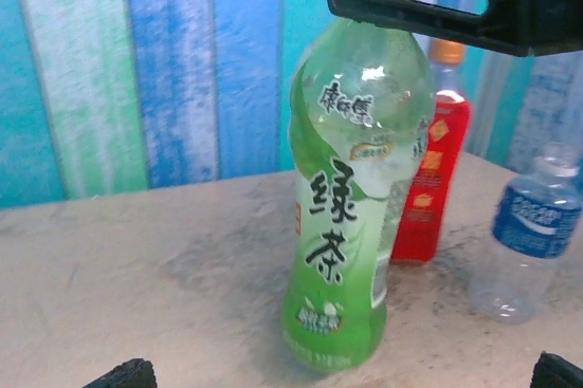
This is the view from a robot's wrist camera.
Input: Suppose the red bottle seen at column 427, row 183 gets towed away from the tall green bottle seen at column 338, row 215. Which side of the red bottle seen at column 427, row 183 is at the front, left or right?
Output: right
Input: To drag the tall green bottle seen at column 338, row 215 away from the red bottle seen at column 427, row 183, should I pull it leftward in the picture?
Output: yes
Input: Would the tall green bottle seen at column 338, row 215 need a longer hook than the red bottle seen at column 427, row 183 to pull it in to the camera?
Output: no
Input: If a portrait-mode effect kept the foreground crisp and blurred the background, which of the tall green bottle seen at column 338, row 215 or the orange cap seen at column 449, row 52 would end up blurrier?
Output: the orange cap
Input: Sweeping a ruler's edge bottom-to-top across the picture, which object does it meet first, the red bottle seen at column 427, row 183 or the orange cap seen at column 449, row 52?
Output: the red bottle
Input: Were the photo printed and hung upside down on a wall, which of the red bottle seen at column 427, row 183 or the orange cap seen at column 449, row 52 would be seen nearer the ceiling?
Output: the red bottle
